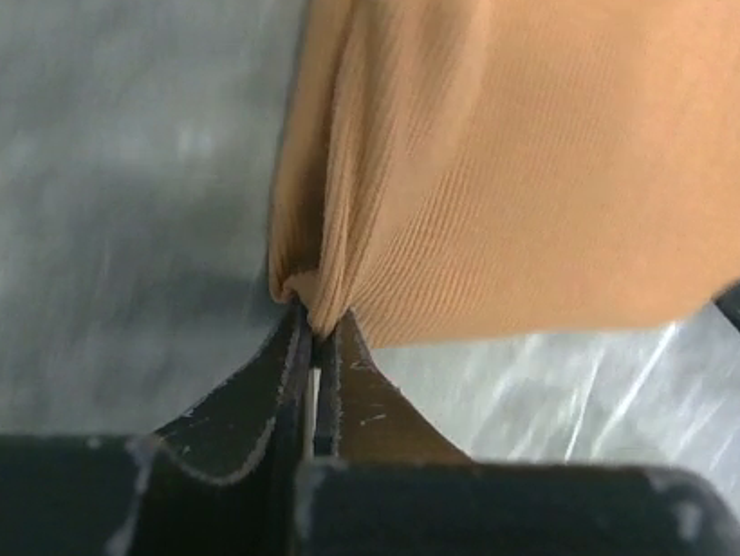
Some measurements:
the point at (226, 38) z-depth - 121 mm
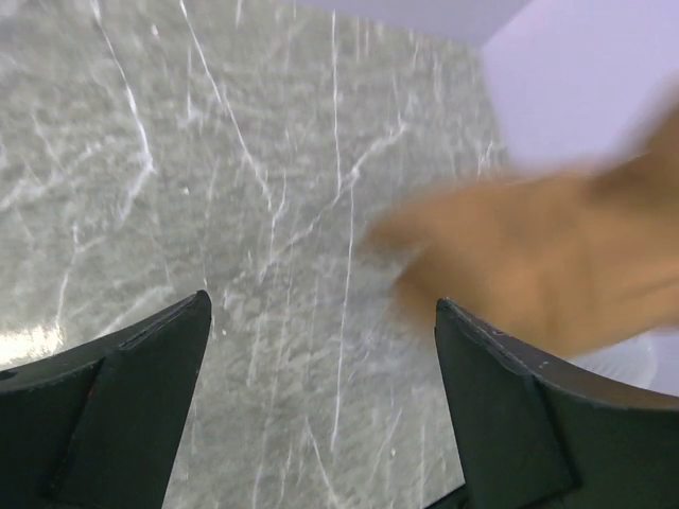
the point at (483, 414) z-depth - 101 mm
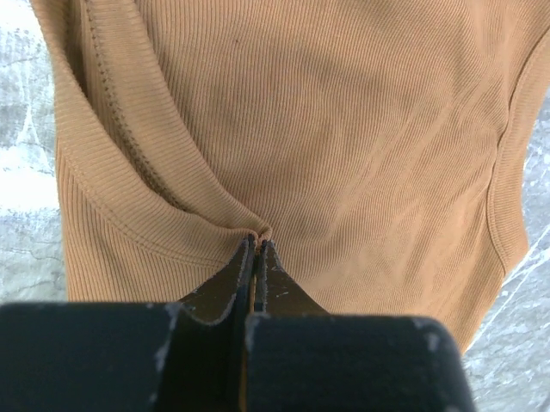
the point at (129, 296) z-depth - 147 mm
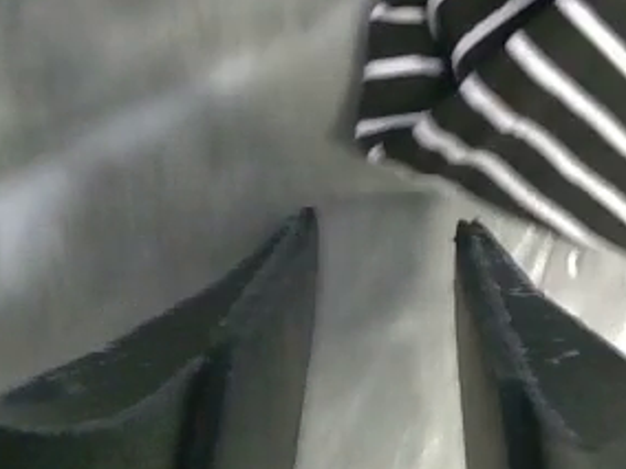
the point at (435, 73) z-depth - 148 mm
